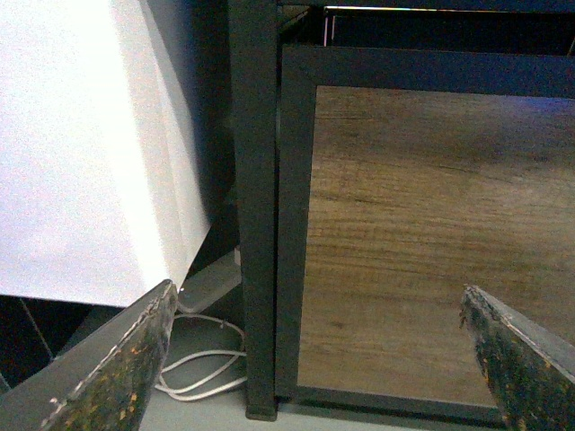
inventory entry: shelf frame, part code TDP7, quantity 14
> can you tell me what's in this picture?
a dark metal frame with a brown wood-grain panel on the right, a big white panel on the left, a pale cable on the grey floor, and two gripper fingers poking in from the bottom.
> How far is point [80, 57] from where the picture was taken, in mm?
about 217 millimetres
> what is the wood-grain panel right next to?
it's just to the right of a dark upright post.
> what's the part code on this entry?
the part code is TDP7.
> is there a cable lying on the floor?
yes, a white one
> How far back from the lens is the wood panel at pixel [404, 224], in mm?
about 376 millimetres
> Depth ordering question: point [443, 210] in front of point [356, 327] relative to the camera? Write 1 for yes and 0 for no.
1
